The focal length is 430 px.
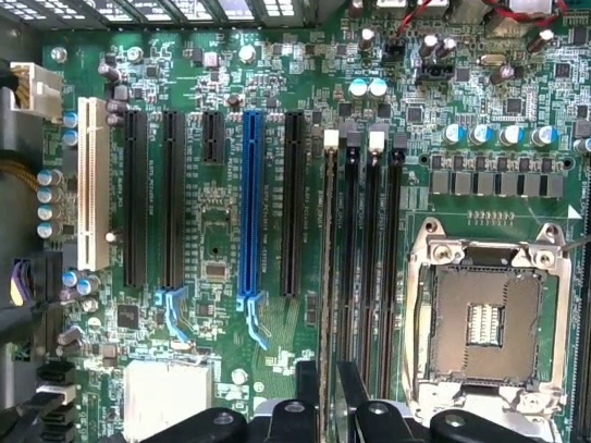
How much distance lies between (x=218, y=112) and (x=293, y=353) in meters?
0.128

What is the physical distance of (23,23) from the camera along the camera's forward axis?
0.213 m

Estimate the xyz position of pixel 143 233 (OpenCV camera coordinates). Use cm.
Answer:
(-7.9, 0.6, 22.2)

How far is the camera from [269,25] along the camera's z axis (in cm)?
21.0

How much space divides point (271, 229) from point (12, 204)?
0.133 m

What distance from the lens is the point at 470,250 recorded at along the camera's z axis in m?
0.210

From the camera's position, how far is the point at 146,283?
0.746 ft

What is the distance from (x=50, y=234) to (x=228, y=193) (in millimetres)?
96

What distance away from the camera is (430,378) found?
21.5 centimetres

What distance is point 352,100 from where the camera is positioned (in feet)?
0.692

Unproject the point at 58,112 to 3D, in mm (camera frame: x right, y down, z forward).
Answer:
(-125, -57, 222)

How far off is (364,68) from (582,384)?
0.614 ft

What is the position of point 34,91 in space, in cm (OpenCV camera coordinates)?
(-12.5, -6.2, 20.1)

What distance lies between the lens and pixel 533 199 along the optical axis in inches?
8.10

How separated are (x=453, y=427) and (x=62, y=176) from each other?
21.8 cm

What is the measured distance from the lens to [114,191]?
0.738 ft

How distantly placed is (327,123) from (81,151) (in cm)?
12.3

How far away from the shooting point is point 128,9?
0.645ft
